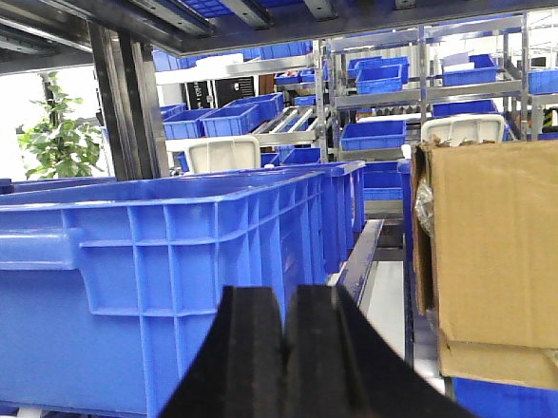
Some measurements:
From where the camera stands, is the surface at column 120, row 218 or the surface at column 300, row 352 closer? Answer: The surface at column 300, row 352.
If I drew a straight line from the surface at column 463, row 343 to the surface at column 245, row 14, how long would it be? Answer: Around 757 millimetres.
Find the distance between the surface at column 420, row 16 and the camera. Answer: Around 917 millimetres.
Distance of the surface at column 48, row 221 from the lens? Answer: Around 339 millimetres.
Camera-to-surface at column 245, row 14 range? Answer: Around 920 millimetres.
So how much further back is the surface at column 105, row 60 than the surface at column 463, row 343, then? Answer: Around 591 millimetres.
